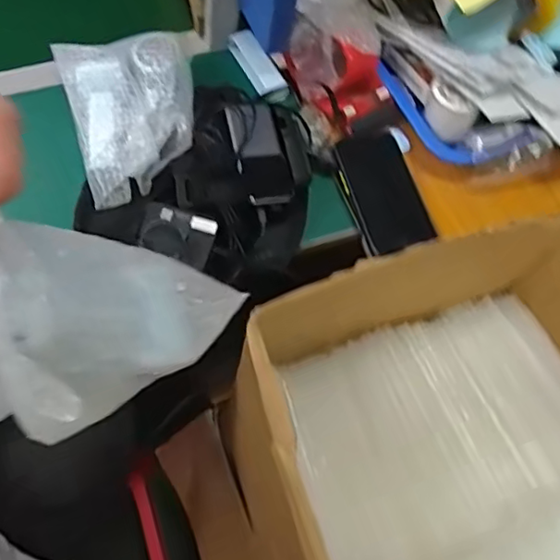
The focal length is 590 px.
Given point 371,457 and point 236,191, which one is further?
point 371,457

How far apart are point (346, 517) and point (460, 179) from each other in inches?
14.90

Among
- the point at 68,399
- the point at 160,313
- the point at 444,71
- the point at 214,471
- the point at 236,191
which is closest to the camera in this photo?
the point at 68,399

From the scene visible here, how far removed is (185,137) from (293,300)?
0.204 metres

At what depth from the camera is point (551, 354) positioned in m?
0.656

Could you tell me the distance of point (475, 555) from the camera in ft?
1.860

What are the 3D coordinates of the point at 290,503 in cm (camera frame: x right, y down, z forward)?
(0.4, 15.4, 45.3)

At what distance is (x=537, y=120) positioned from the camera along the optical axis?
2.117 feet

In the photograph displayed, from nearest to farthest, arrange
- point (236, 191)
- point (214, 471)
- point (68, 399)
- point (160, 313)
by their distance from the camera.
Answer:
point (68, 399) → point (160, 313) → point (236, 191) → point (214, 471)

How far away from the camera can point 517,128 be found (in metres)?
0.658

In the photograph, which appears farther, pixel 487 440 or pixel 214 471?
pixel 214 471

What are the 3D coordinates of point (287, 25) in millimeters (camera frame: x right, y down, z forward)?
(9, -288, 631)

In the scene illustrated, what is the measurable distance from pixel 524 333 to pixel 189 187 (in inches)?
14.93

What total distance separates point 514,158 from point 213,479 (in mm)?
608

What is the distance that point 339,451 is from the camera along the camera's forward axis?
69.2cm

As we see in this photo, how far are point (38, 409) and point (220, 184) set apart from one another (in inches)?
15.62

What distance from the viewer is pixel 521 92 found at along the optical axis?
2.141 ft

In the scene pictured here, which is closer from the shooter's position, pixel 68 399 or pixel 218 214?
pixel 68 399

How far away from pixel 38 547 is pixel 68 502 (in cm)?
4.3

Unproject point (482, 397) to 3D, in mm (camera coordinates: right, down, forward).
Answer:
(205, 115, 666)

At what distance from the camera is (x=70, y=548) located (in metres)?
0.569

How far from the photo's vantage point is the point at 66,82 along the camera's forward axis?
0.614 m

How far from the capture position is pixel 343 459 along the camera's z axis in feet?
2.260
